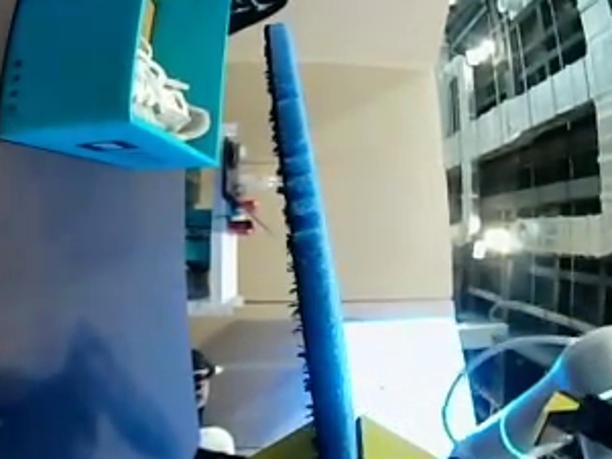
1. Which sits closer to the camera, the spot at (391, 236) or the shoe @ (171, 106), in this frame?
the shoe @ (171, 106)
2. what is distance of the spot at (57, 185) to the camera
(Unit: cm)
about 41.9 cm
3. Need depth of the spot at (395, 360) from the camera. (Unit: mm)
about 1981 mm
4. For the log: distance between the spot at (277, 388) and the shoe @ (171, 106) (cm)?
about 190.4 cm
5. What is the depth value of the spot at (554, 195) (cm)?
about 522.2 cm
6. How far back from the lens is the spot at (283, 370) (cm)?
about 213.1 cm
